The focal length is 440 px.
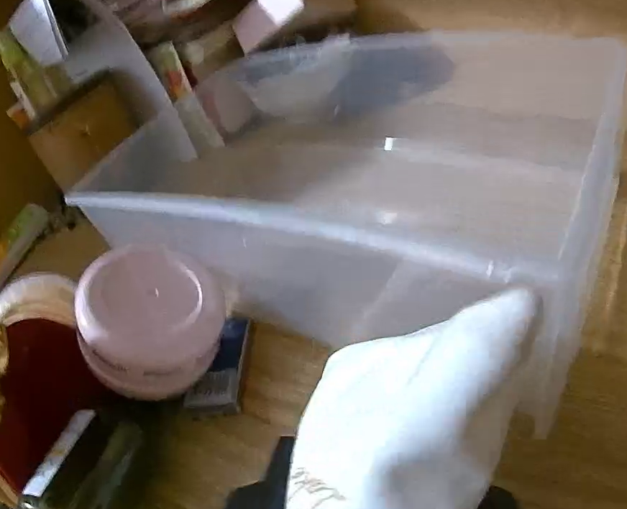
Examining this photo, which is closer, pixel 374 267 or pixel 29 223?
pixel 374 267

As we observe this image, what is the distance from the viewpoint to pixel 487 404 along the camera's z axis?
0.07 m

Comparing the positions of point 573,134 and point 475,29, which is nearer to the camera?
point 573,134

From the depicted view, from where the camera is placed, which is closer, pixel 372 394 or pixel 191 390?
pixel 372 394

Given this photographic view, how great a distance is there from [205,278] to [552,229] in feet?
0.51

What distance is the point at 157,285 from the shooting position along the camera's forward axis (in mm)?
168

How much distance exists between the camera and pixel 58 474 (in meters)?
0.12

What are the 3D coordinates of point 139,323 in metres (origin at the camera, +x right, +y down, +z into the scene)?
(-0.065, 0.023, 0.154)

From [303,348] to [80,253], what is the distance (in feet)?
0.85

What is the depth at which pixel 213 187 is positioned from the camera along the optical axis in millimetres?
321

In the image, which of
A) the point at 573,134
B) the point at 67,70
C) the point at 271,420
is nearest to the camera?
the point at 271,420

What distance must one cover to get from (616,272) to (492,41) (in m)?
0.13

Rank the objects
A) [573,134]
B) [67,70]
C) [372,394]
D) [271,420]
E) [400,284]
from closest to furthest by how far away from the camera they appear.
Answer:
1. [372,394]
2. [400,284]
3. [271,420]
4. [573,134]
5. [67,70]

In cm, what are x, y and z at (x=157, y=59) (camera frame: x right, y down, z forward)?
(-13.2, -16.7, 33.1)

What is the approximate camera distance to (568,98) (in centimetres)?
18.9

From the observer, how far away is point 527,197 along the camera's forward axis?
20.7 centimetres

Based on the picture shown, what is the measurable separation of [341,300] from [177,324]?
0.204 feet

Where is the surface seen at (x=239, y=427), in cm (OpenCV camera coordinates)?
(-3.1, 6.7, 16.6)

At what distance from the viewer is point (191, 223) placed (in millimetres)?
160

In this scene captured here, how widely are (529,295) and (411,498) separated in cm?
4.4

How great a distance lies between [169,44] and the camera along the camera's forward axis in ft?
1.05

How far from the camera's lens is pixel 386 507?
0.06m
